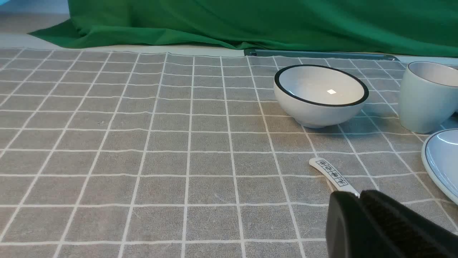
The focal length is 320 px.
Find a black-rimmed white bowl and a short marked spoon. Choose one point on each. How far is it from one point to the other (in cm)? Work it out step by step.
Black-rimmed white bowl: pixel (318, 95), depth ≈ 43.0 cm
Short marked spoon: pixel (331, 174), depth ≈ 32.4 cm
Offset across the image ≈ 9.3 cm
Depth offset = 43.0 − 32.4 = 10.6 cm
Total distance = √(offset across the image² + depth offset²) = √(9.3² + 10.6²) = 14.1 cm
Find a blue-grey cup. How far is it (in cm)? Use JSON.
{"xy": [425, 96], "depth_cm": 37.9}
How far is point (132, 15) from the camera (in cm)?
58.8
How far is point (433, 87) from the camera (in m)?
0.368
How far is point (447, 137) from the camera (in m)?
0.379
